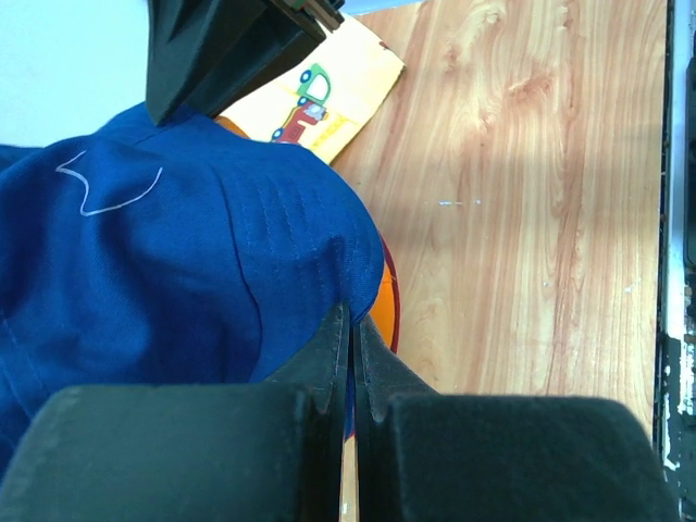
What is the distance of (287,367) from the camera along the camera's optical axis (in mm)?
91

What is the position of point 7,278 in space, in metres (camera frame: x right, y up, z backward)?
(-0.093, -0.004, -0.112)

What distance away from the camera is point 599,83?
0.40m

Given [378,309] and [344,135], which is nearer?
[378,309]

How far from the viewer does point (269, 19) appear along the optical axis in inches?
7.85

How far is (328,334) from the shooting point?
0.375ft

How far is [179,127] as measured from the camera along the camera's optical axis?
196 millimetres

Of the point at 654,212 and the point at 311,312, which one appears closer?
the point at 311,312

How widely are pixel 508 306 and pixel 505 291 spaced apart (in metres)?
0.01

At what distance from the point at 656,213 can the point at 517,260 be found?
4.46 inches

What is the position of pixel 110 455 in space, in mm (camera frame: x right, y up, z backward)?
(-18, -14, -31)

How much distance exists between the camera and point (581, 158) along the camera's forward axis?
38.2 centimetres

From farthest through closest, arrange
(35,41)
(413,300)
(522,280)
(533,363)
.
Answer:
(35,41) → (413,300) → (522,280) → (533,363)

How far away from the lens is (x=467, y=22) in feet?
1.64

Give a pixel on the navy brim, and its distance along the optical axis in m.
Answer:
(326, 272), 0.145 m

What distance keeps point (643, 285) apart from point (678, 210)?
70 mm

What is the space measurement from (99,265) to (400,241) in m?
0.33

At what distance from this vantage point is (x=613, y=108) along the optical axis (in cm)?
38.7
